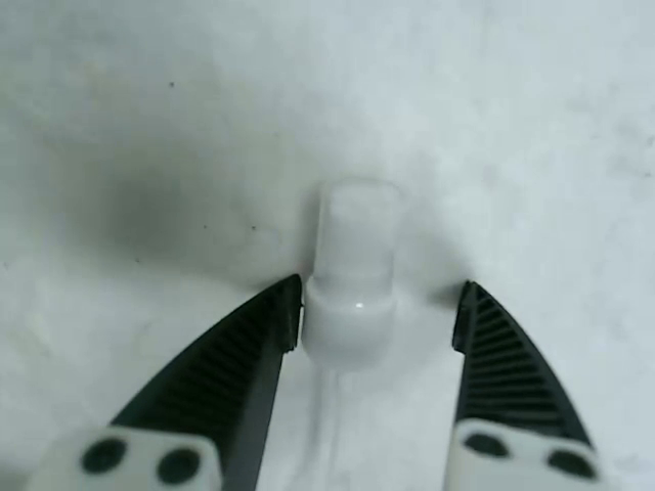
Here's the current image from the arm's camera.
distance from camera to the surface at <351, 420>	14.5 centimeters.
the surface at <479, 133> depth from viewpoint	9.9 centimeters.
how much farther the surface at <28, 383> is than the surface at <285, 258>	2.8 centimeters.
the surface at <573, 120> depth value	9.6 centimeters.
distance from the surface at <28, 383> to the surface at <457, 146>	14.6 centimeters.
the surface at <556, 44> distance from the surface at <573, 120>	1.6 centimeters.
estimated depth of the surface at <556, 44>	9.0 centimeters.
